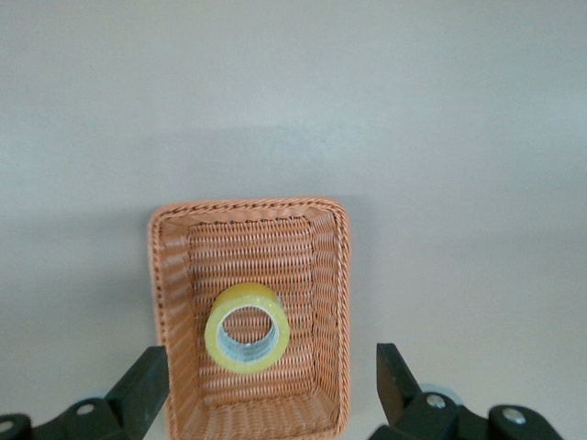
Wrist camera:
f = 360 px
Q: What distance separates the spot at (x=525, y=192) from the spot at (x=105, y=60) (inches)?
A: 23.9 inches.
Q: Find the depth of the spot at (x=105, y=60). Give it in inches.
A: 17.1 inches.
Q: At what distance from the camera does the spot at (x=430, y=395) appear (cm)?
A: 10.7 centimeters.
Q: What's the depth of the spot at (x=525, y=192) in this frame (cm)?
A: 52.6 centimeters.
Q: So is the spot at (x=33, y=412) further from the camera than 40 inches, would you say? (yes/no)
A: No.
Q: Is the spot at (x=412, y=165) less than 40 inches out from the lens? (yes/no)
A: Yes.
